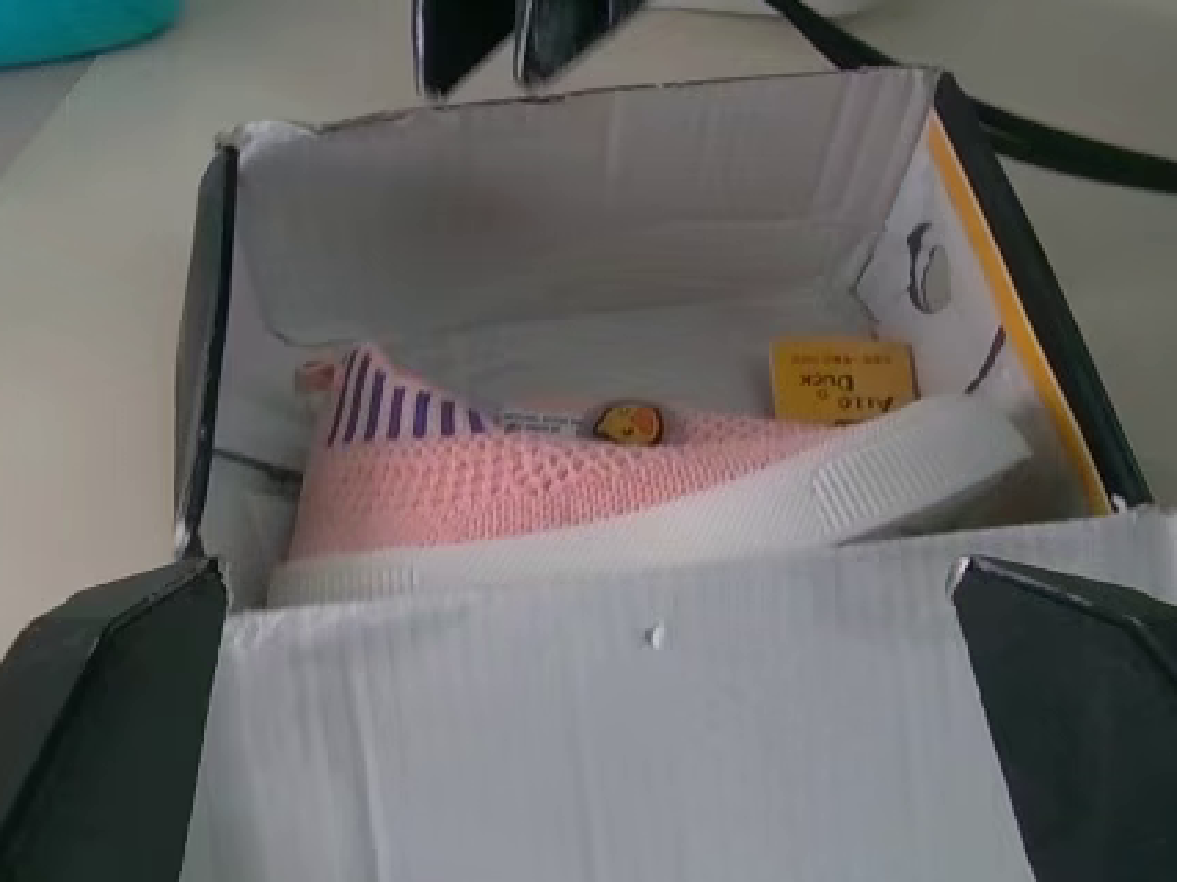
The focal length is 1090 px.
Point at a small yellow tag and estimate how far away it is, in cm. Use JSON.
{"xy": [831, 381], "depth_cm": 25.4}
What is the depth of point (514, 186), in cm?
24.6
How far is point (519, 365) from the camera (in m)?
0.279
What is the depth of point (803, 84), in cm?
23.3
